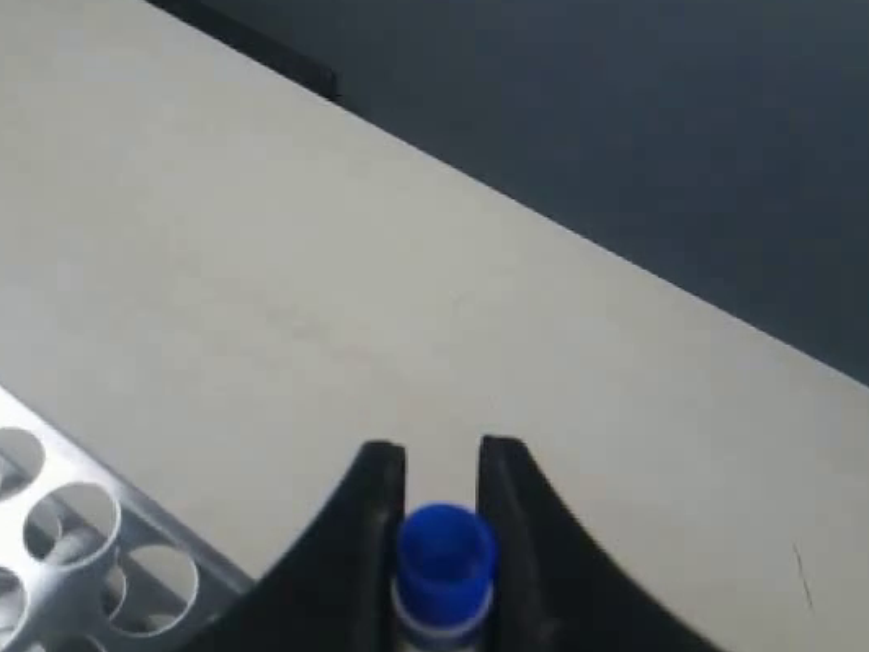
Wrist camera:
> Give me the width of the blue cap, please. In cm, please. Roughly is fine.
roughly 1cm
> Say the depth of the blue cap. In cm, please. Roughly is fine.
Estimated at 9cm.
